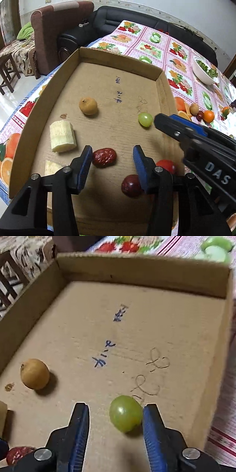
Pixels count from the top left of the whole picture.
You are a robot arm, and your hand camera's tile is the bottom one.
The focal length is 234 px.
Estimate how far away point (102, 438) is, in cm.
15.6
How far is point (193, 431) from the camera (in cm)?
13.8
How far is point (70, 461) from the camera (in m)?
0.079
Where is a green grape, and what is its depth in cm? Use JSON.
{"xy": [126, 413], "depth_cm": 14.4}
